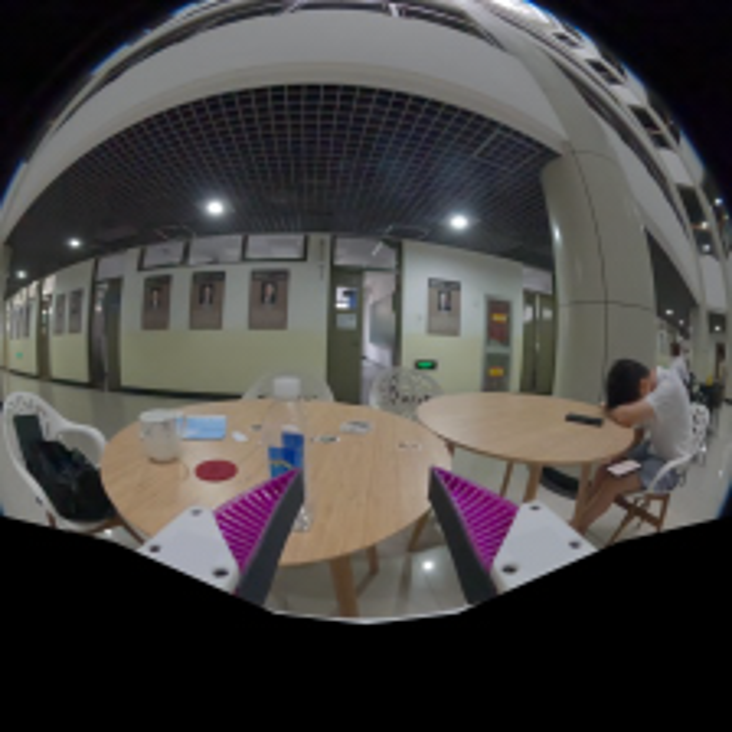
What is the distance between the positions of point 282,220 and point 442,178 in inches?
85.90

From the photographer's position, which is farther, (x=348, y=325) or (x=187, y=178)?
(x=348, y=325)

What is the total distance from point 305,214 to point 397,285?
194.4 cm

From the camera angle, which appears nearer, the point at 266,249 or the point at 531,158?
the point at 531,158

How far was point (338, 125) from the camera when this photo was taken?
1.480 metres

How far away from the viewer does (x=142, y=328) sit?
3698 millimetres

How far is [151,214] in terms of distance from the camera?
7.697 feet

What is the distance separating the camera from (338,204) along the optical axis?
9.805 ft

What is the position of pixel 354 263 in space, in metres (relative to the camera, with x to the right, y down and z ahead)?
(-0.189, -1.630, 4.394)

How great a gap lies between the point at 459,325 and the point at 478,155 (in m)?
3.281

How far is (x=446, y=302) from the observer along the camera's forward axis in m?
4.694

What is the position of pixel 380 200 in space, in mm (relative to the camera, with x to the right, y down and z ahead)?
(164, -1874, 2895)

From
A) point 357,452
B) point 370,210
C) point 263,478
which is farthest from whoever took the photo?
point 370,210

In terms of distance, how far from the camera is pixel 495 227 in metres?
3.370

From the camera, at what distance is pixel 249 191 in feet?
7.906

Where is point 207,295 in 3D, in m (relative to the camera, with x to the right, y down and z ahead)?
(-2.488, -1.081, 3.899)

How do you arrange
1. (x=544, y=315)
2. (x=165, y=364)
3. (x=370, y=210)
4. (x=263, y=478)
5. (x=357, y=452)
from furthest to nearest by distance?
(x=544, y=315)
(x=165, y=364)
(x=370, y=210)
(x=357, y=452)
(x=263, y=478)

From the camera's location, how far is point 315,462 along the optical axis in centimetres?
57.3

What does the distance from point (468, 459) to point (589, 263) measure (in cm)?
196.1

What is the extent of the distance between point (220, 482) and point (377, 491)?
0.287m

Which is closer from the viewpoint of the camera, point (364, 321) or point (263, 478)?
point (263, 478)

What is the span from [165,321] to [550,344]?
7420 mm

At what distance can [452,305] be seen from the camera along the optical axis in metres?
4.725
